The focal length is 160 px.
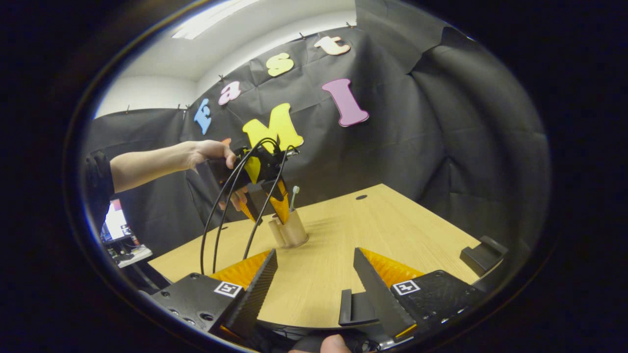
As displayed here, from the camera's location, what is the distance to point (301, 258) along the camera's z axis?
0.30 m

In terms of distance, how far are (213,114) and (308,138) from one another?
947 mm

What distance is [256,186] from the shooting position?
2.944 ft

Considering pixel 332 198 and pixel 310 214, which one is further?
pixel 332 198

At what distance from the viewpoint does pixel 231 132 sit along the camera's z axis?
0.94 m

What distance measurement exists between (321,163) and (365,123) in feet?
1.04

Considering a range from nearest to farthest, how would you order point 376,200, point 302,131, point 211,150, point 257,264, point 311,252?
point 257,264 < point 211,150 < point 311,252 < point 376,200 < point 302,131

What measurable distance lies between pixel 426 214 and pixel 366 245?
0.547 feet

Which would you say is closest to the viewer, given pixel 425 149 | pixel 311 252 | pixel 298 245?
pixel 311 252

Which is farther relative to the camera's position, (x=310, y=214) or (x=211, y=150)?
(x=310, y=214)

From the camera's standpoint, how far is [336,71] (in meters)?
0.69

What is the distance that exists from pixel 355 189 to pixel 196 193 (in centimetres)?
114.1

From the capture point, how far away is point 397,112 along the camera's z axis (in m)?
0.63

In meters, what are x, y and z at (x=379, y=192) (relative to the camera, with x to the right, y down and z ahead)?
(0.266, 0.052, 0.614)

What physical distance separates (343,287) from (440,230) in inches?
8.09

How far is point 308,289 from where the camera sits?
19.2cm

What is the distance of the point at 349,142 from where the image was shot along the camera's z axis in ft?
2.40

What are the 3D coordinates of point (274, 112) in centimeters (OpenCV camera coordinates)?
(-24.3, -46.6, 83.4)

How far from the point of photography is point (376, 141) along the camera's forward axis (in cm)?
69.9

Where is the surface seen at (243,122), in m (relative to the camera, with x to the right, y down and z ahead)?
(-0.489, -0.452, 0.910)

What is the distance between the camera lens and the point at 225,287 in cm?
6.2

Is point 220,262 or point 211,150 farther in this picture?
point 220,262

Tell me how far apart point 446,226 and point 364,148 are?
0.58 m
